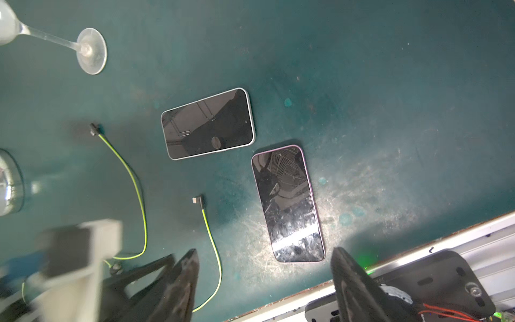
closest to claw, the white-rimmed phone at <210, 125> or the purple-edged phone at <283, 183>:
The purple-edged phone.
